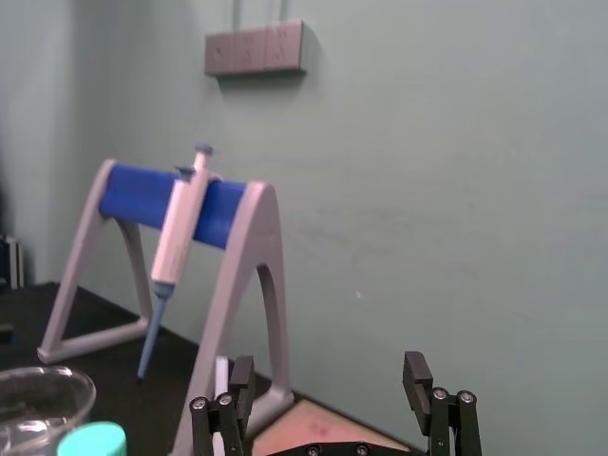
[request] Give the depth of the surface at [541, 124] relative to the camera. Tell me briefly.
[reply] It's 0.559m away.
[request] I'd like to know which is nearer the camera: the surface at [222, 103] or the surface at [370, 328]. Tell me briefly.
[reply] That's the surface at [370, 328].
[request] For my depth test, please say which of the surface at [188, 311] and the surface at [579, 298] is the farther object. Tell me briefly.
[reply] That would be the surface at [188, 311].
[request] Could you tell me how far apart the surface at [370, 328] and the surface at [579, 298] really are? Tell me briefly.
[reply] It comes to 0.345m.
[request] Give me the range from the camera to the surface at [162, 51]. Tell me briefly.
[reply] The surface at [162, 51] sits about 0.968m away.
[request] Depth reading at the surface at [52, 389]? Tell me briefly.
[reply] Close to 0.276m.
